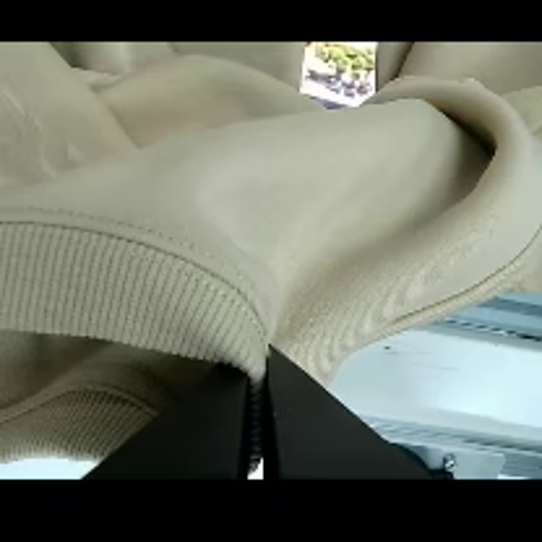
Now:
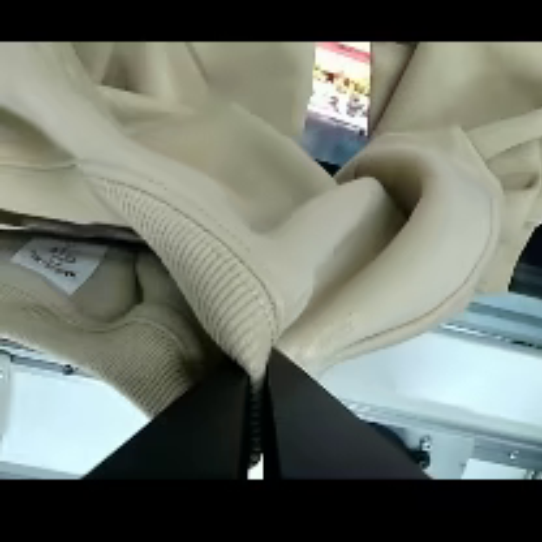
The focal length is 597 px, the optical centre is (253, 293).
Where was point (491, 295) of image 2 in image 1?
[521, 293]
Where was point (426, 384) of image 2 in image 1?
[447, 396]
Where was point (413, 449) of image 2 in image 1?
[434, 469]
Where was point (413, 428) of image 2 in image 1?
[433, 446]
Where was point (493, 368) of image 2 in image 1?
[524, 375]
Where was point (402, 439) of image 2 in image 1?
[423, 459]
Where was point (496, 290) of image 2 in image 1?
[528, 287]
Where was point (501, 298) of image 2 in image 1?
[533, 295]
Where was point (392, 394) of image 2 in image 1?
[408, 410]
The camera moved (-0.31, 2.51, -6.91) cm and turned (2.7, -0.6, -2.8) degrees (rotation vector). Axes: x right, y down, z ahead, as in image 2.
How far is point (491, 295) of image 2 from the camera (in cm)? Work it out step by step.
Match in image 1: (521, 293)
Lens distortion: small
With the camera's turn undone = (521, 293) rotated by (-2.7, 0.6, 2.8) degrees = (528, 335)
Shift in y = 335 - 295 = 40 px
Pixels from centre = 335 - 293 = 42 px
Depth = (focal length * move down - pixels from centre * move ahead) / shift = (597 * 2.51 - 42 * (-6.91)) / 40 = (1498.47 - (-290.22)) / 40 = 1788.69 / 40 = 44.7 cm
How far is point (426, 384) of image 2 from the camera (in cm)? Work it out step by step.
Match in image 1: (447, 396)
Lens distortion: small
With the camera's turn undone = (447, 396) rotated by (-2.7, 0.6, 2.8) degrees = (450, 435)
Shift in y = 435 - 384 = 51 px
Pixels from centre = 435 - 293 = 142 px
Depth = (focal length * move down - pixels from centre * move ahead) / shift = (597 * 2.51 - 142 * (-6.91)) / 51 = (1498.47 - (-981.22)) / 51 = 2479.69 / 51 = 48.6 cm
